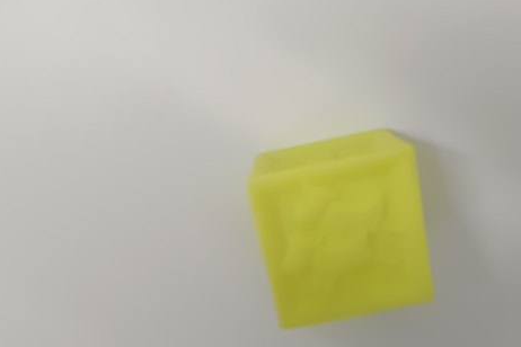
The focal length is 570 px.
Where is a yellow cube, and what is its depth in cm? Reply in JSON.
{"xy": [336, 202], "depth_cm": 18.3}
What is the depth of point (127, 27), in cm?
21.6
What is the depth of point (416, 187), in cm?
18.1
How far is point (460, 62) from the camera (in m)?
0.22
